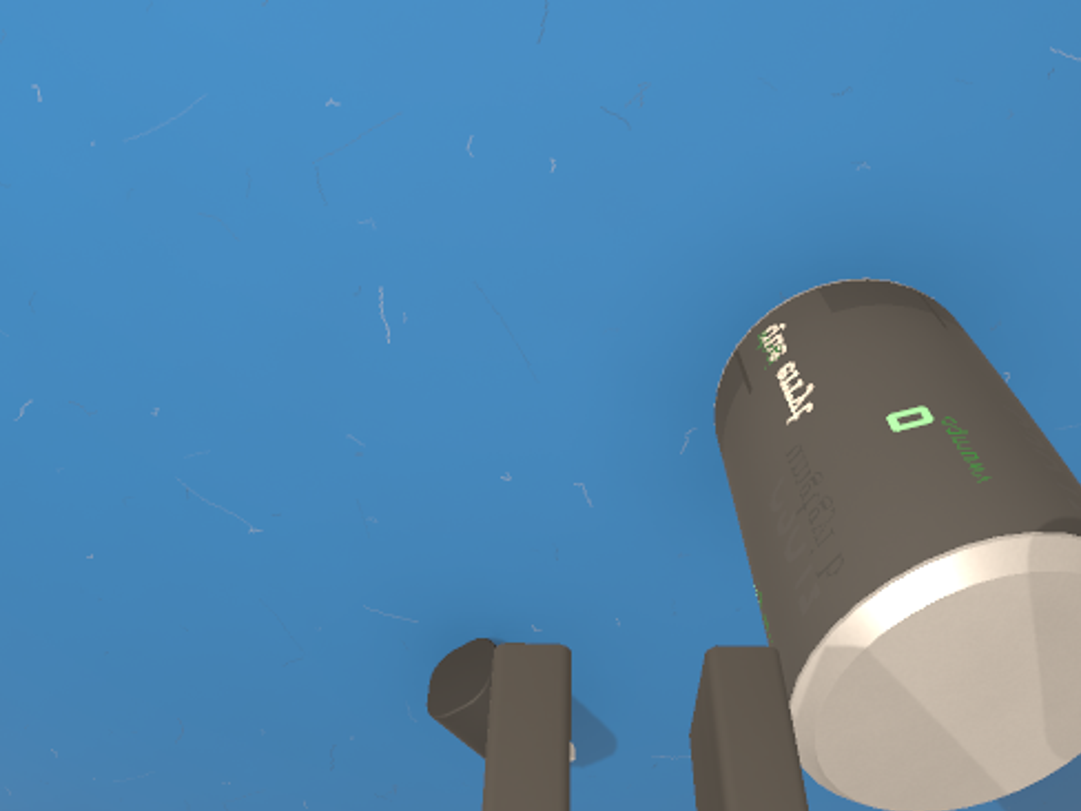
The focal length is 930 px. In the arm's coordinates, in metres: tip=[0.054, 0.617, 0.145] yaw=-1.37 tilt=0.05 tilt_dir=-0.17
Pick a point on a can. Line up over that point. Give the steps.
Can: at (920, 555)
Going straight down, the gripper lands at: (597, 287)
Error right in the image ≈ 0.048 m
Error up in the image ≈ 0.001 m
Image right, in the arm's axes = (cos(yaw), sin(yaw)) = (cos(-1.37), sin(-1.37)) = (0.199, -0.980)
Image up, in the arm's axes = (-sin(yaw), cos(yaw)) = (0.980, 0.199)
Move = error right × image right + error up × image up = 0.048 × (0.199, -0.980) + 0.001 × (0.980, 0.199) = (0.011, -0.047) m
New position = tip + move = (0.054, 0.617) + (0.011, -0.047) = (0.065, 0.570) m
Length of the move = √(0.011² + (-0.047)²) = 0.048 m
Lined up already (within 0.02 m)? 0.048 ≥ 0.02, so no
